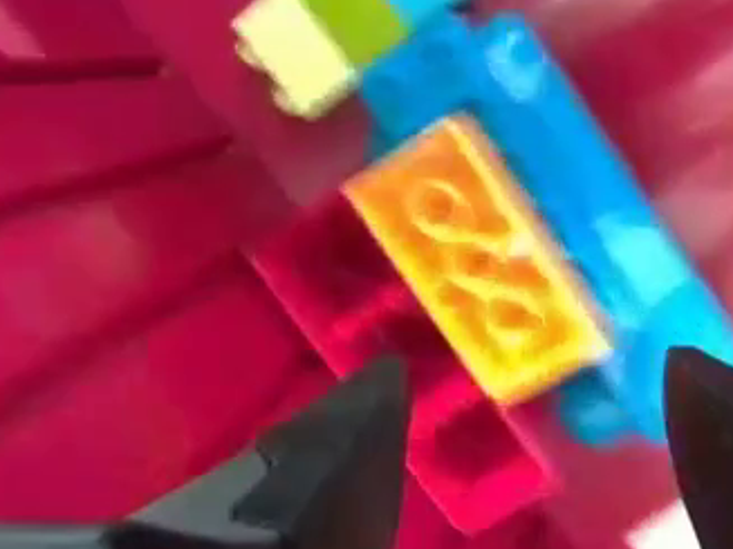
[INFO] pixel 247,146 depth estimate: 257 millimeters.
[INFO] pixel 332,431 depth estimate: 78 millimeters.
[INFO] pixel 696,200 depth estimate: 218 millimeters.
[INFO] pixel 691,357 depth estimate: 94 millimeters.
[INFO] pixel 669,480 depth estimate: 250 millimeters.
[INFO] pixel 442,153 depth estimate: 178 millimeters.
